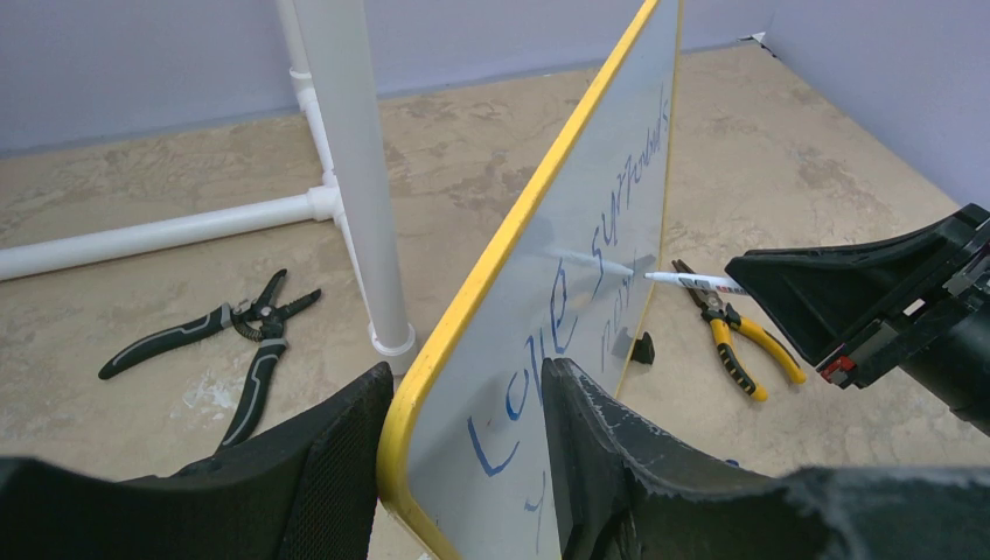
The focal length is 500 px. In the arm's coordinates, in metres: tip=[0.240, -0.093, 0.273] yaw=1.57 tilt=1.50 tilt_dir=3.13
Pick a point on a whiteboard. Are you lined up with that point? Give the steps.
Whiteboard: at (548, 302)
Where the gripper would land if lowered straight down: (475, 366)
Offset right in the picture ≈ 0.029 m
Offset up in the picture ≈ 0.043 m
Picture right, in the arm's axes = (cos(yaw), sin(yaw)) = (cos(1.57), sin(1.57)) = (0.001, 1.000)
Picture up, in the arm's axes = (-sin(yaw), cos(yaw)) = (-1.000, 0.001)
Move = offset right * picture right + offset up * picture up = 0.029 * (0.001, 1.000) + 0.043 * (-1.000, 0.001) = (-0.043, 0.029) m
New position = tip + move = (0.240, -0.093) + (-0.043, 0.029) = (0.197, -0.064) m
Distance to move = sqrt((-0.043)^2 + 0.029^2) = 0.052 m
Lined up (within 0.02 m)? 0.052 >= 0.02, so no
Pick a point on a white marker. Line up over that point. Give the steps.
White marker: at (657, 277)
Where the gripper would land if lowered straight down: (475, 366)
Offset right in the picture ≈ 0.172 m
Offset up in the picture ≈ 0.213 m
Picture right, in the arm's axes = (cos(yaw), sin(yaw)) = (cos(1.57), sin(1.57)) = (0.001, 1.000)
Picture up, in the arm's axes = (-sin(yaw), cos(yaw)) = (-1.000, 0.001)
Move = offset right * picture right + offset up * picture up = 0.172 * (0.001, 1.000) + 0.213 * (-1.000, 0.001) = (-0.213, 0.172) m
New position = tip + move = (0.240, -0.093) + (-0.213, 0.172) = (0.027, 0.079) m
Distance to move = sqrt((-0.213)^2 + 0.172^2) = 0.274 m
Lined up before moving (within 0.02 m)? 0.274 >= 0.02, so no
